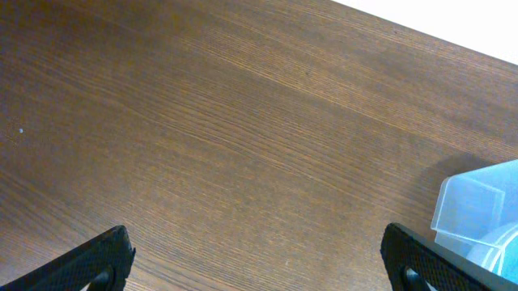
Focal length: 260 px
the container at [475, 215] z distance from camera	31.1 cm.
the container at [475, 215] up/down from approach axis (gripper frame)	Down by 13.9 cm.
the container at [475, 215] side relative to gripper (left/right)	Right.
